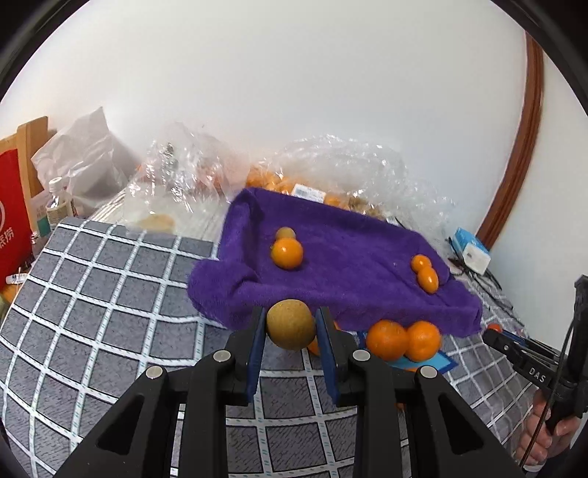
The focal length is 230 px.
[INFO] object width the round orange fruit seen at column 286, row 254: 3.4 centimeters
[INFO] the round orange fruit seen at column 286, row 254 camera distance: 23.0 centimeters
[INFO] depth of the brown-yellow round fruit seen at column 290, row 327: 10.5 centimeters
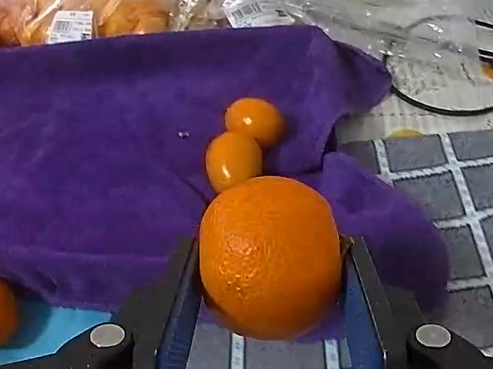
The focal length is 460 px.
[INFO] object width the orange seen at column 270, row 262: 3.4 centimeters
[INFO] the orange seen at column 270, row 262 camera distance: 10.0 centimeters
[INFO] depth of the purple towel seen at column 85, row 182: 27.2 centimeters
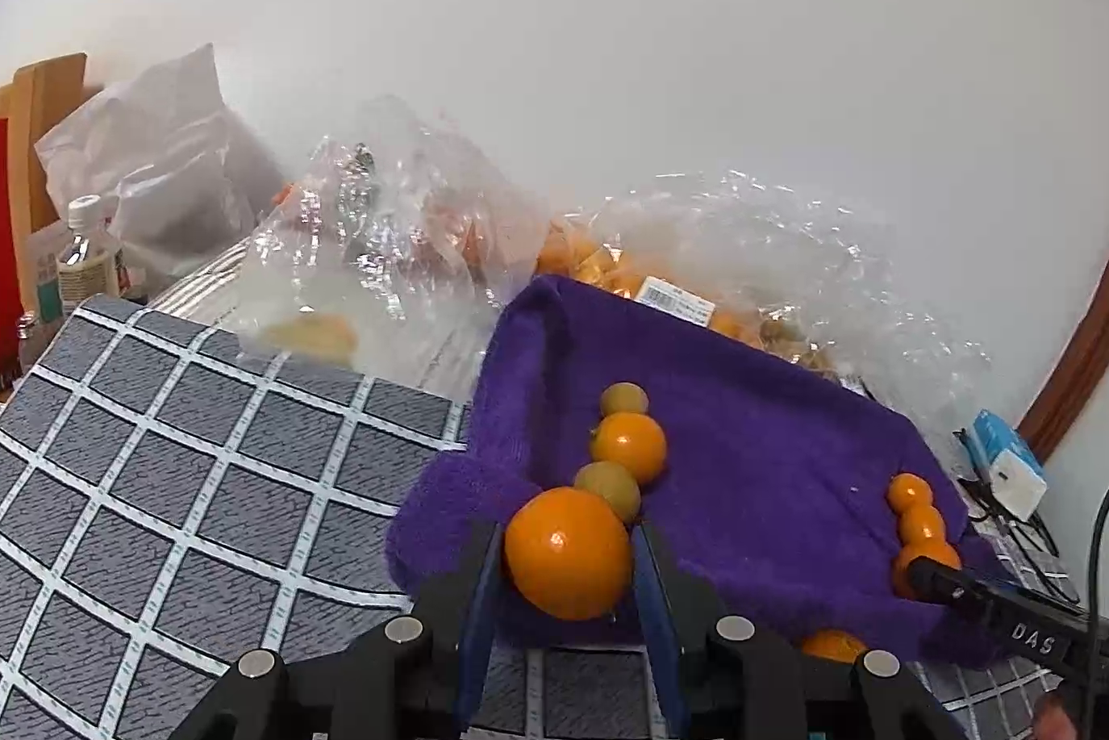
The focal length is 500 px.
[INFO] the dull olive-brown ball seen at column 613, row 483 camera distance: 18.8 centimeters
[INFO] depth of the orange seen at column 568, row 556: 10.3 centimeters
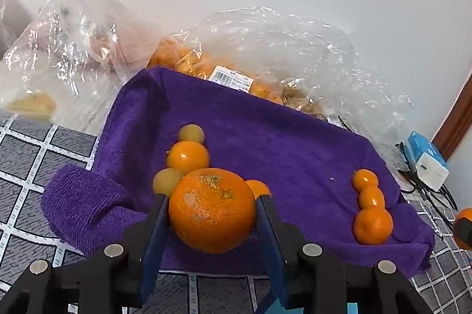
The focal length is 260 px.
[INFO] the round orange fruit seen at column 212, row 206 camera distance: 10.3 centimeters
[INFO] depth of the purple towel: 30.1 centimeters
